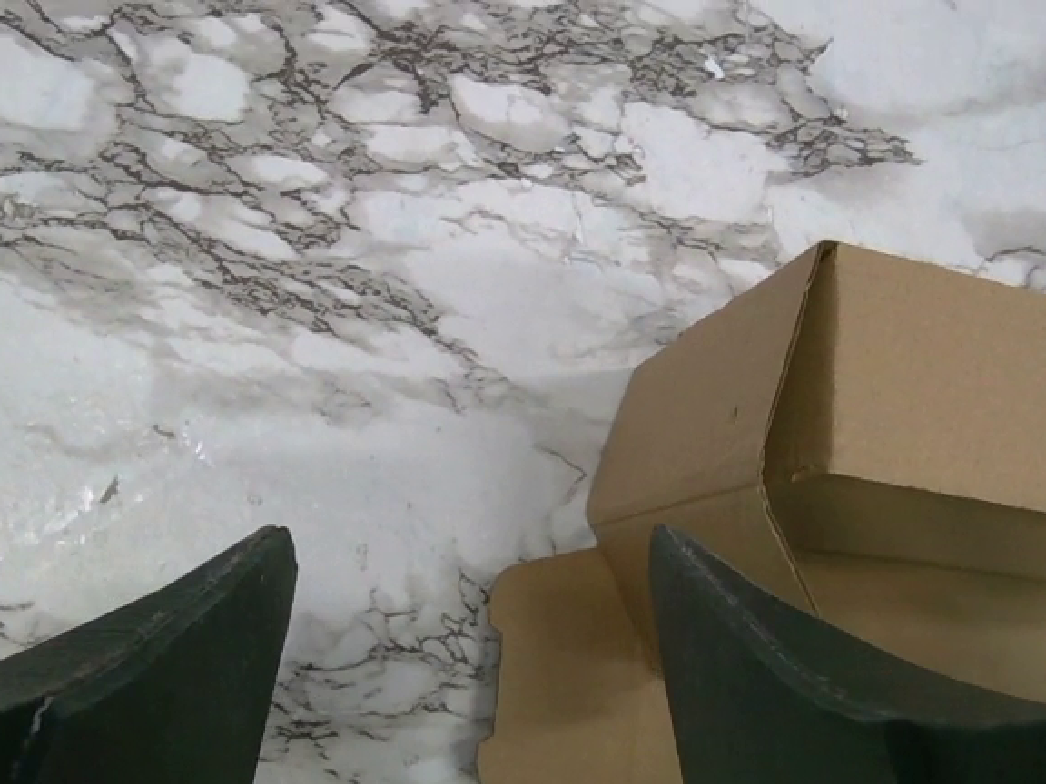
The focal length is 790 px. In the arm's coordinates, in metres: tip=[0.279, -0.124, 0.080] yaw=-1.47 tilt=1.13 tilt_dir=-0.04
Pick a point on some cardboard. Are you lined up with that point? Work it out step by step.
Cardboard: pixel (903, 431)
Spot straight below the gripper: (403, 570)
Gap right in the image ≈ 0.083 m
Gap up in the image ≈ 0.023 m
Image right, in the arm's axes = (cos(yaw), sin(yaw)) = (cos(-1.47), sin(-1.47)) = (0.101, -0.995)
Image up, in the arm's axes = (-sin(yaw), cos(yaw)) = (0.995, 0.101)
Move = gap right × image right + gap up × image up = 0.083 × (0.101, -0.995) + 0.023 × (0.995, 0.101) = (0.031, -0.080) m
Target = tip + move = (0.279, -0.124) + (0.031, -0.080) = (0.310, -0.204) m
Distance to move = √(0.031² + (-0.080)²) = 0.086 m
Lined up (within 0.02 m)? 0.086 ≥ 0.02, so no
